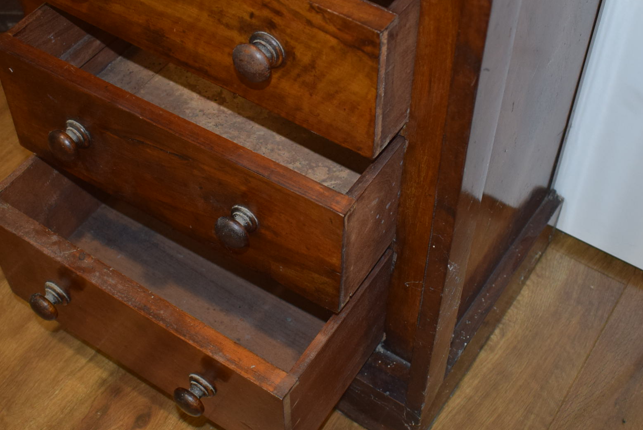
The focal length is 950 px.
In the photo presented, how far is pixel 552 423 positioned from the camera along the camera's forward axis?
4.12ft

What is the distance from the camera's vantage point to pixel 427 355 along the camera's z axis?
3.55ft

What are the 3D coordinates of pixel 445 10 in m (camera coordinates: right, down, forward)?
(0.10, -0.16, 0.75)

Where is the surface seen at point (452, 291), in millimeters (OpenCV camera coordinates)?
(141, 82, 1026)

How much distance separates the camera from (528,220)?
1.31 meters

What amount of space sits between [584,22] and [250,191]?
17.8 inches

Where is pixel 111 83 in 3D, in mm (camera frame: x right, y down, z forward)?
(-222, -139, 1009)

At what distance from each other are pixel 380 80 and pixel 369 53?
25 millimetres

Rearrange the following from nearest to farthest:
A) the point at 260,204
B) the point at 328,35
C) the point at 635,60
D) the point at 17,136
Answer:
1. the point at 328,35
2. the point at 260,204
3. the point at 635,60
4. the point at 17,136

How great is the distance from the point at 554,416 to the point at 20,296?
707 mm

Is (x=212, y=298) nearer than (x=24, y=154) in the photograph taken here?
Yes

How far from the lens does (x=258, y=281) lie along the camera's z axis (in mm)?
1201

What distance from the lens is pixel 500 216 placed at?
1129 mm

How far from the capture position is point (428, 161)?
2.88 ft

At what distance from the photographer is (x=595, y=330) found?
1345 millimetres

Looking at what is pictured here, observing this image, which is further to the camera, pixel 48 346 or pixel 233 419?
pixel 48 346

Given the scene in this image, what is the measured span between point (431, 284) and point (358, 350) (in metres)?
0.14

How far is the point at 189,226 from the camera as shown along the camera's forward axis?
3.30ft

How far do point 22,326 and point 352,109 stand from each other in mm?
743

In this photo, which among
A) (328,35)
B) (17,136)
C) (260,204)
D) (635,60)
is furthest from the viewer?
(17,136)

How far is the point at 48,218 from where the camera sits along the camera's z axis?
46.3 inches

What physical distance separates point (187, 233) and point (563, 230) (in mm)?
636

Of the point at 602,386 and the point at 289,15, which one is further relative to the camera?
the point at 602,386
